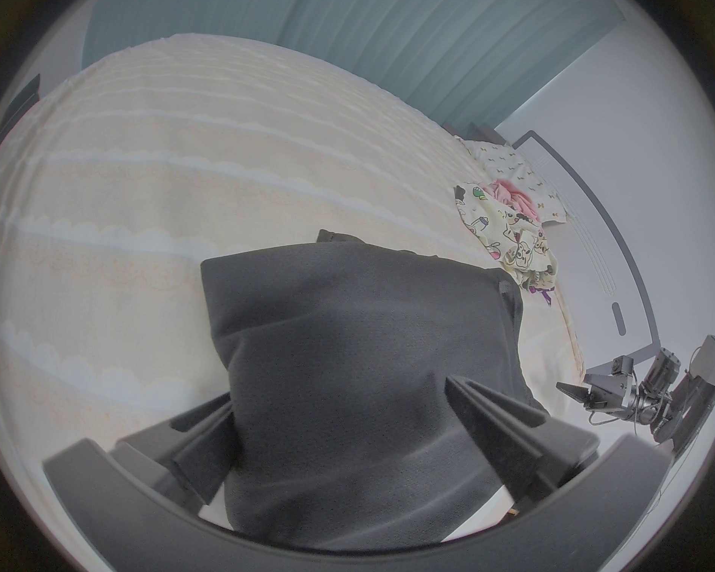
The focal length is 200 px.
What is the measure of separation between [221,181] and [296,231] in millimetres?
69

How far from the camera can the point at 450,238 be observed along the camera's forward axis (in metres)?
0.242

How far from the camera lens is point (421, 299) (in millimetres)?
147

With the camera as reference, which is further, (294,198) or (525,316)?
(525,316)

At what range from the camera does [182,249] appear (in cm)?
8.4

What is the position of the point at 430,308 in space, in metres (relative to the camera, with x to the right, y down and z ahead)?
(0.058, 0.018, 0.148)

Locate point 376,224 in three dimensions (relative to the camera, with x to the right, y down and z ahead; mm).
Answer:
(17, -56, 173)

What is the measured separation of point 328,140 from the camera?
20.0 cm

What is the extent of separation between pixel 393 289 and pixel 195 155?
0.610ft

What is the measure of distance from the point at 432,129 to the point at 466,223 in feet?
2.359

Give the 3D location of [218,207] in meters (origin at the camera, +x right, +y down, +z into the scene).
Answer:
(-0.089, -0.050, 0.103)

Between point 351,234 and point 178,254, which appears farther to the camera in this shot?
point 351,234

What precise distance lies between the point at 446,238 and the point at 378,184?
109 millimetres

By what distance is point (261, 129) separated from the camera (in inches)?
6.05

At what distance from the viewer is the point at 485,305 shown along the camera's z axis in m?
0.200

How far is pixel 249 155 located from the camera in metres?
0.133

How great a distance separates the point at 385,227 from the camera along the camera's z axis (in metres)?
0.178

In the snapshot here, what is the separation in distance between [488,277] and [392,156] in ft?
0.753

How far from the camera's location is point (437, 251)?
0.686ft

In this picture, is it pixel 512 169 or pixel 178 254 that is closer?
pixel 178 254

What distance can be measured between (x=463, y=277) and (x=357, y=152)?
7.82 inches

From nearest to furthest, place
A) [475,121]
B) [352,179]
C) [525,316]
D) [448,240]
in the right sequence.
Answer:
1. [352,179]
2. [448,240]
3. [525,316]
4. [475,121]

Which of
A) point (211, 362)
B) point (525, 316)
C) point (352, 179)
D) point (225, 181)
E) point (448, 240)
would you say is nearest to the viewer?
point (211, 362)
